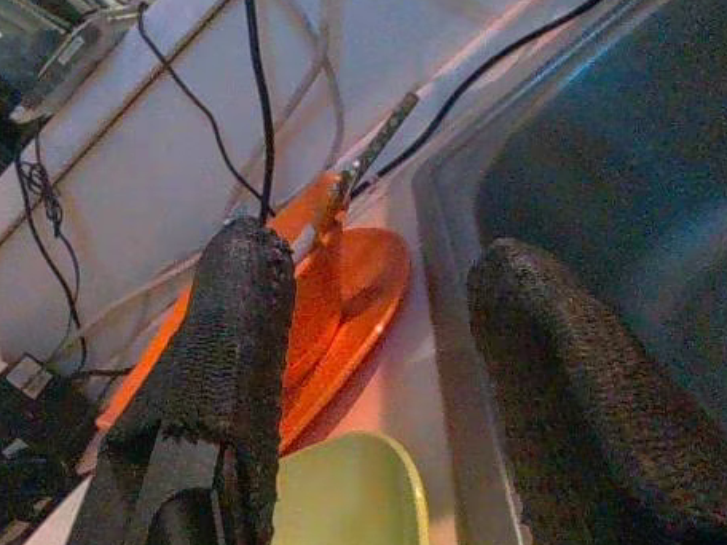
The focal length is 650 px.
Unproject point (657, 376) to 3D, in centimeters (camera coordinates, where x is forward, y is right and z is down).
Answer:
(7.0, 3.1, 1.1)

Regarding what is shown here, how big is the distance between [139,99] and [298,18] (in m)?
0.151

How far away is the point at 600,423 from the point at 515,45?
47.8 cm

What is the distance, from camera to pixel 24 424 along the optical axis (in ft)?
1.870

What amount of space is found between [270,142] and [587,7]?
0.837 feet

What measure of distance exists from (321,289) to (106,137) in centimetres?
30.4

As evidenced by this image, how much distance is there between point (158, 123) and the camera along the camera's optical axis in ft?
1.745

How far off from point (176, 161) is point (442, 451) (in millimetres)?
400

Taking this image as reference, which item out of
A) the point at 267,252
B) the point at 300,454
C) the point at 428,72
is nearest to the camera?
the point at 267,252

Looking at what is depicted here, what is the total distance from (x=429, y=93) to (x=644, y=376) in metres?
0.478

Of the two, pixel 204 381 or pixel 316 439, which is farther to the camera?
pixel 316 439

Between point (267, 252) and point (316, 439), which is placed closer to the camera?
point (267, 252)

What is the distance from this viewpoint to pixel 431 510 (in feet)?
0.700

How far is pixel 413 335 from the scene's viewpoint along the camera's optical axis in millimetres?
317

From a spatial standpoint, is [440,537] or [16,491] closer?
[440,537]

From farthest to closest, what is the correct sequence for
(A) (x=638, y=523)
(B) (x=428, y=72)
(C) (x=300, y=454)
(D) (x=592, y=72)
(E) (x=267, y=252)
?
(B) (x=428, y=72), (D) (x=592, y=72), (C) (x=300, y=454), (E) (x=267, y=252), (A) (x=638, y=523)

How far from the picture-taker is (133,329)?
63.0 centimetres

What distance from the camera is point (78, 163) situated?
0.556 m

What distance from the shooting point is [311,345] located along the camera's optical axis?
1.169 feet

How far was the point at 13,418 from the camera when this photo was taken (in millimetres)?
567

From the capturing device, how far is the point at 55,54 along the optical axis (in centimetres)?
46.7

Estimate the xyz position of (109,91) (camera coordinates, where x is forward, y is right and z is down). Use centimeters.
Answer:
(51.2, -21.0, -14.9)

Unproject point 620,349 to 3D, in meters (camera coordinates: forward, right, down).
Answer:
(0.073, 0.028, 0.008)
